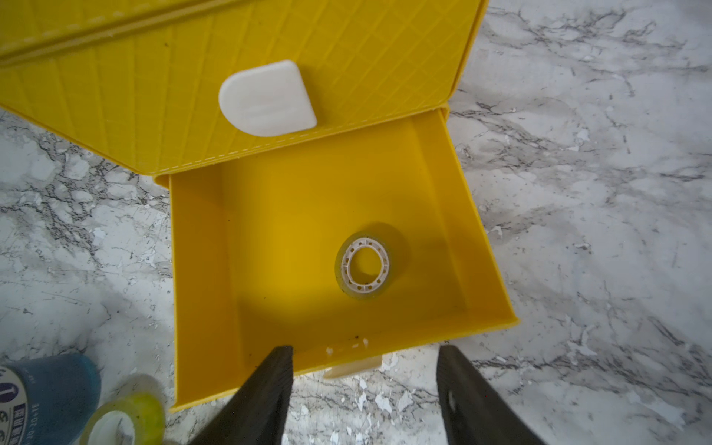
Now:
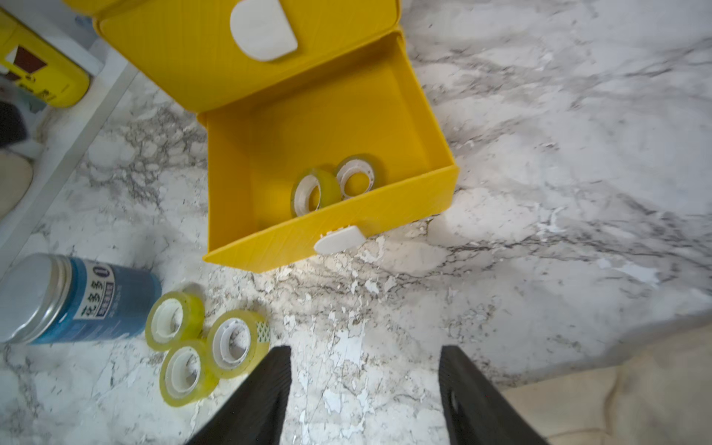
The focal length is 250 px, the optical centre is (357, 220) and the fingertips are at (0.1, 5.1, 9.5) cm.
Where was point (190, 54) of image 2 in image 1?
[145, 119]
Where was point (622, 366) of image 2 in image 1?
out of view
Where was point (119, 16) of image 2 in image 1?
[13, 67]
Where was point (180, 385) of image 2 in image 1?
out of view
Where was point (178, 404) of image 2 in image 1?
out of view
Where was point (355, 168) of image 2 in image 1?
[363, 245]
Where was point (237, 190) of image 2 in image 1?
[211, 263]
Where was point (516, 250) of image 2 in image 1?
[545, 372]
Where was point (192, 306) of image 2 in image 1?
[147, 420]
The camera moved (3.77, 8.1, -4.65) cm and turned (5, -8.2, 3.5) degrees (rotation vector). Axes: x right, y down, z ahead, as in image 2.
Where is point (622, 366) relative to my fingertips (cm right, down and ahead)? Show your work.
In image 1: out of view, so can't triangulate
Depth by eye ≈ 14.6 cm
Right of the camera ≈ 15.5 cm
Down from the camera ≈ 8.0 cm
Offset = (right, down, depth) - fingertips = (15.5, 8.0, 14.6) - (0.1, 5.1, 9.5) = (15.4, 2.9, 5.1) cm
Would the fingertips close on that exact spot? no
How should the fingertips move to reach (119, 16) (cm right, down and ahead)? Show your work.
In image 1: (13, 67)
Lens distortion: small
Corrected for the turn = (13, 67) rotated by (-5, 8.2, -3.5) degrees = (104, 132)
Parallax in y = 132 - 16 = 116 px
Pixels from centre = 132 - 220 = -88 px
Depth = (focal length × move down - pixels from centre × move ahead) / parallax = (250 × 8.1 - (-88) × (-4.65)) / 116 = (2025 - 409.2) / 116 = 1615.8 / 116 = 13.9 cm
Right of the camera ≈ -13.3 cm
Down from the camera ≈ -10.7 cm
Offset = (right, down, depth) - fingertips = (-13.3, -10.7, 13.9) - (0.1, 5.1, 9.5) = (-13.4, -15.8, 4.4) cm
Would the fingertips close on that exact spot? no
